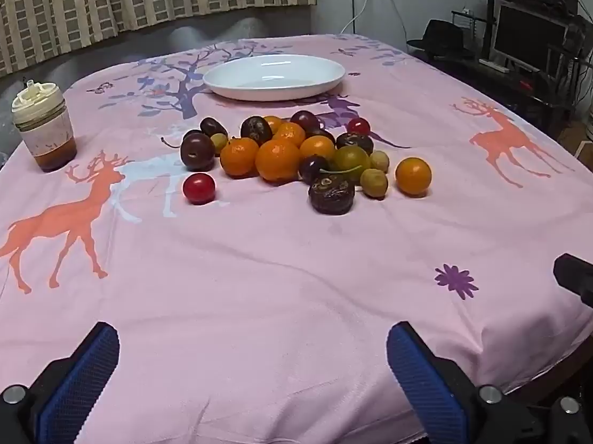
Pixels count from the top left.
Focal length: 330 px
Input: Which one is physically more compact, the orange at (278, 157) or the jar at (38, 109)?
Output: The orange
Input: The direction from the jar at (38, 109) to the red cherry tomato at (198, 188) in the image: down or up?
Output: Down
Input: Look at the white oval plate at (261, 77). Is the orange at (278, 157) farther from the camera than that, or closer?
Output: Closer
